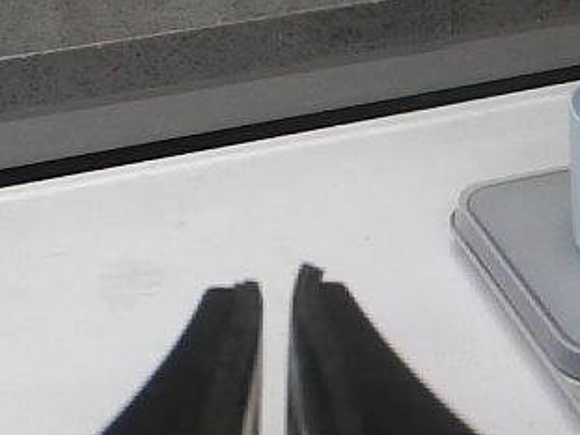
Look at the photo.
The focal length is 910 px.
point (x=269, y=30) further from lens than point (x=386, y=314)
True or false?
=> True.
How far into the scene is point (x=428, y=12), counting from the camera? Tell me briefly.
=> Around 63.5 cm.
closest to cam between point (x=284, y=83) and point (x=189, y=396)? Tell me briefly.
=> Looks like point (x=189, y=396).
